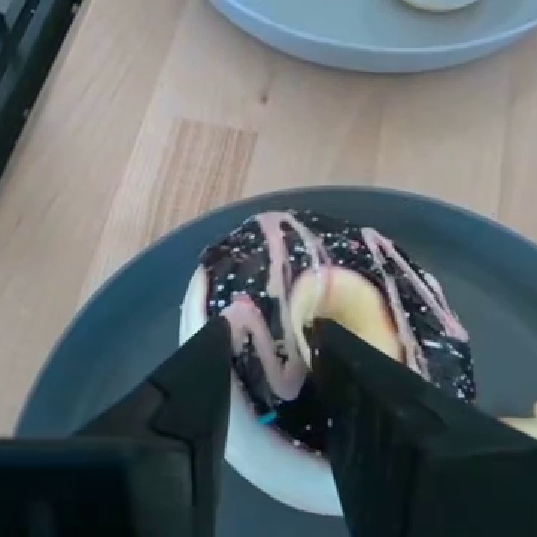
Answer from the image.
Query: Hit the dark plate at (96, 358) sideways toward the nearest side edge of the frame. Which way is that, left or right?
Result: Left
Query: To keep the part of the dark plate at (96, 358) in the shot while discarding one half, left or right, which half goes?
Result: Right
